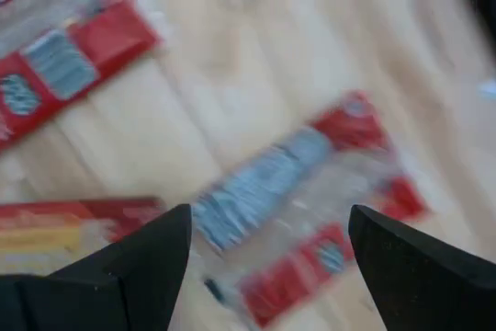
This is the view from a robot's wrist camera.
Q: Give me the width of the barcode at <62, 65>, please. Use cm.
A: 3.0 cm
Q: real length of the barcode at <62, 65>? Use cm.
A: 4.2 cm
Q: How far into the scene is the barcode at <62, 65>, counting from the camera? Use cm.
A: 19.0 cm
